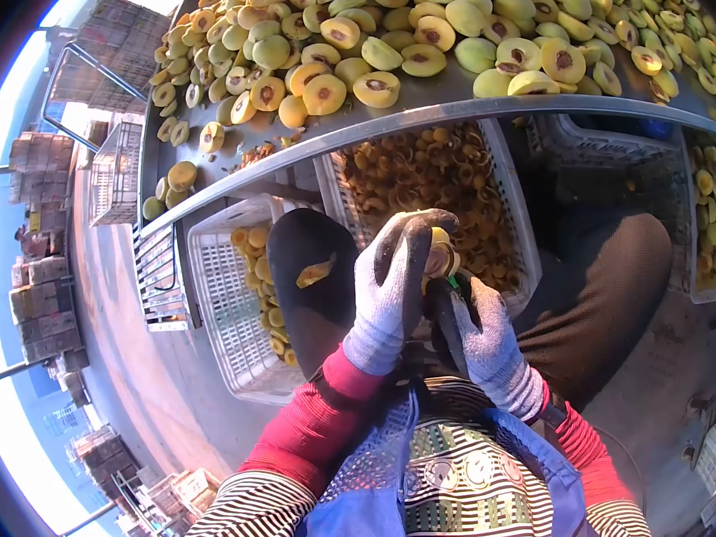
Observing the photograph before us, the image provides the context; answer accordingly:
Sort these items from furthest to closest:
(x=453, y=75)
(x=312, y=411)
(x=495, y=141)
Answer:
(x=495, y=141)
(x=453, y=75)
(x=312, y=411)

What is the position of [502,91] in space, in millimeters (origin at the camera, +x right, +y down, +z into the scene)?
(166, -214, 243)

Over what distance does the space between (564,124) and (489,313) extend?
426mm

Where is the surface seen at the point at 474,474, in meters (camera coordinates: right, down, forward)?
(0.099, 0.182, 0.175)

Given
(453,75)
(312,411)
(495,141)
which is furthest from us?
(495,141)

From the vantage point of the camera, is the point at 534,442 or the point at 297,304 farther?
the point at 297,304

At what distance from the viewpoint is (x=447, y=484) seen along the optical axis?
17.1cm

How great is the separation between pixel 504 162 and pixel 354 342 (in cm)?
38.0

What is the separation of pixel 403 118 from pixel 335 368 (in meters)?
0.275

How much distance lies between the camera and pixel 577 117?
30.6cm

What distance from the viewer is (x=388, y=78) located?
300 millimetres

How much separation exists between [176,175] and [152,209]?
0.481ft

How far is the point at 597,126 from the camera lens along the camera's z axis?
293mm

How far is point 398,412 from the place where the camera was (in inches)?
8.85

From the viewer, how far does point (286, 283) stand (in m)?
0.412

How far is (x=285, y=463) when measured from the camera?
0.750ft

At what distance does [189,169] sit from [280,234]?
266 millimetres

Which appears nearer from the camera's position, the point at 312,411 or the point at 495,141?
the point at 312,411

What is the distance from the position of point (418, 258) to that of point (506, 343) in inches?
4.21

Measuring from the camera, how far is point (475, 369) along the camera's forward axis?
203mm

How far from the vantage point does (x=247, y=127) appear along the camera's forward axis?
1.377ft

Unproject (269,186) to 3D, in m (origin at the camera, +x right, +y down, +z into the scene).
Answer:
(-0.249, -0.230, 0.722)

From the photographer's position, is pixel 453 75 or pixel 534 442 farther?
pixel 453 75
